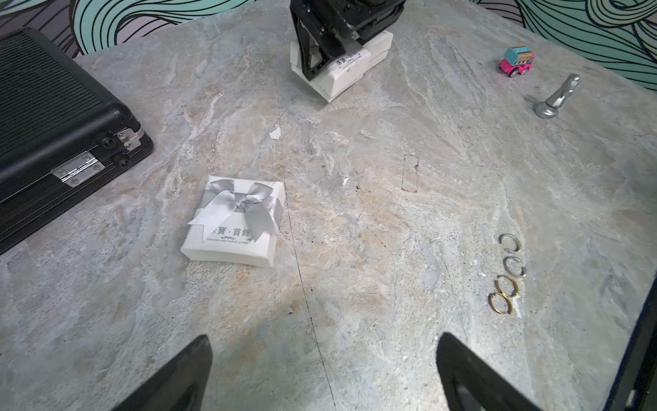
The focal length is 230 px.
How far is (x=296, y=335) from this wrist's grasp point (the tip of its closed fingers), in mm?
119

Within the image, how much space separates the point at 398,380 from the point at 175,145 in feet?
1.105

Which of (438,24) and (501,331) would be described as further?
(438,24)

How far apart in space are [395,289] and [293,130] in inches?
8.71

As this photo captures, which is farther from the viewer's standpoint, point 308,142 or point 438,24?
point 438,24

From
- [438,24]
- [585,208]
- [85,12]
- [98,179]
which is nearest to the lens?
[98,179]

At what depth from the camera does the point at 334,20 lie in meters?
0.219

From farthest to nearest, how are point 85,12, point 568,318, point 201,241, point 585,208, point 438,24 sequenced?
point 438,24 → point 85,12 → point 585,208 → point 568,318 → point 201,241

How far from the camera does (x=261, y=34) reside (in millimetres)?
414

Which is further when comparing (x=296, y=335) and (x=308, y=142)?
(x=308, y=142)

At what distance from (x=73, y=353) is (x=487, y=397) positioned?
11.23 inches

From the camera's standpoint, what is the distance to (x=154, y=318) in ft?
0.658

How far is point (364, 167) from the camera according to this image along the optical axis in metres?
0.286

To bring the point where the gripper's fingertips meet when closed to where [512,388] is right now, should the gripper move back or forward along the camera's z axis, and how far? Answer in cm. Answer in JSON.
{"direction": "back", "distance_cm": 3.0}

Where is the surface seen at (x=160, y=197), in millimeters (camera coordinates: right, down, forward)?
(-181, -13, 254)

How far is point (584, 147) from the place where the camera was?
0.324 meters

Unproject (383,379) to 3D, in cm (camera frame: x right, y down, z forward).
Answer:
(4.8, 13.0, 18.8)

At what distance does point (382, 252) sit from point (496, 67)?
40.4cm

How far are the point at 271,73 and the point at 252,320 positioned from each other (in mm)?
334

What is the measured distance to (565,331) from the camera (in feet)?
0.695

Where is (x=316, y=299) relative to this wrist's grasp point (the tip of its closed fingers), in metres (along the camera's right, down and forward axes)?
(-0.008, 0.027, 0.119)

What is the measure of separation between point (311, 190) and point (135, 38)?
1.476 feet

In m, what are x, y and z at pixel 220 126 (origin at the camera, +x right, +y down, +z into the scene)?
(-0.139, -0.104, 0.306)

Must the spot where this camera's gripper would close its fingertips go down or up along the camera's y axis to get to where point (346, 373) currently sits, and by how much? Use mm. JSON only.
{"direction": "down", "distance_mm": 76}

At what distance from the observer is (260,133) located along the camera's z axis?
0.304m

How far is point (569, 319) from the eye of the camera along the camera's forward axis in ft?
0.711

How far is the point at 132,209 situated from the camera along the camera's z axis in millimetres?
246
